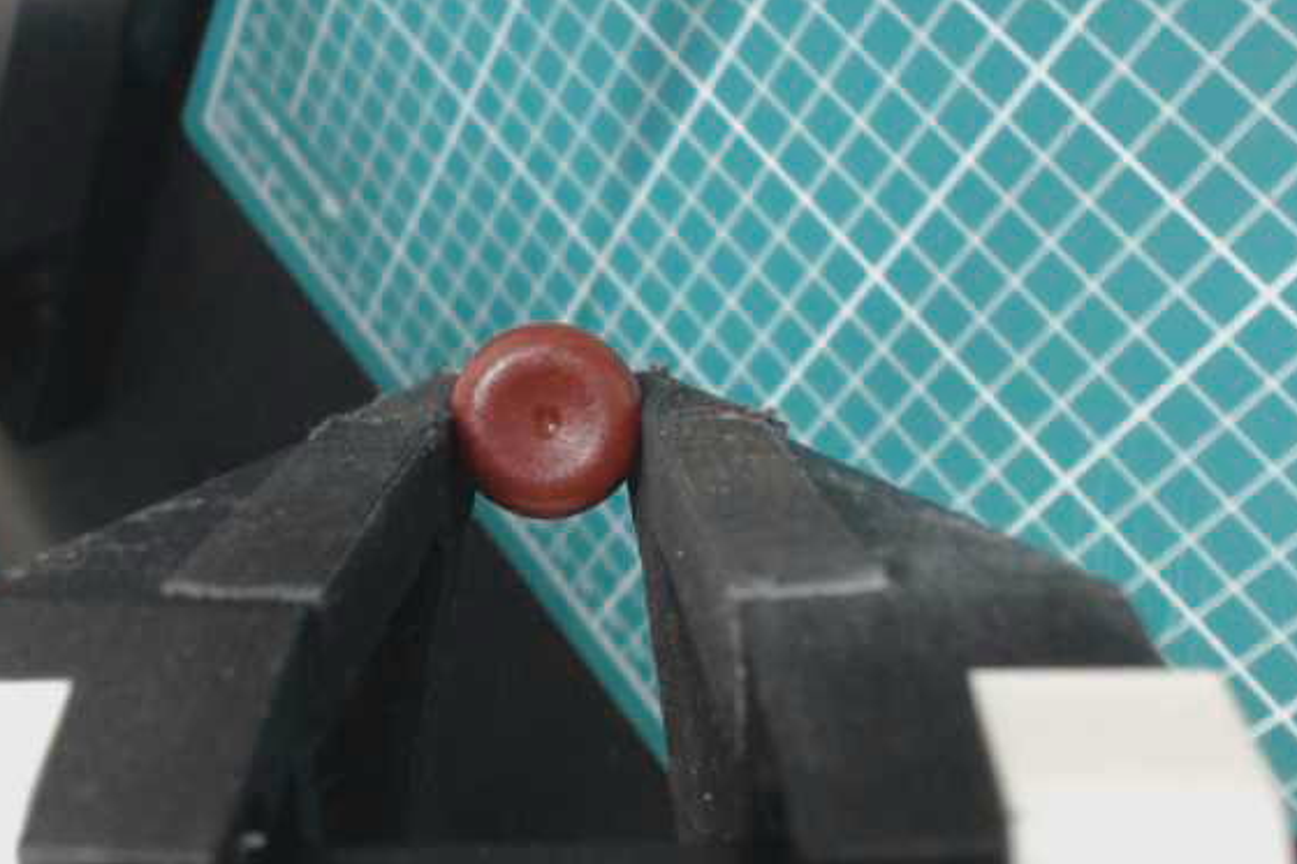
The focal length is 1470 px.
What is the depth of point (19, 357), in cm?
50.4
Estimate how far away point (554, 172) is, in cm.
32.6
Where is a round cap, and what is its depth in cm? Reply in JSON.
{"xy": [547, 420], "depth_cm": 14.0}
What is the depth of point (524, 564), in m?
0.367
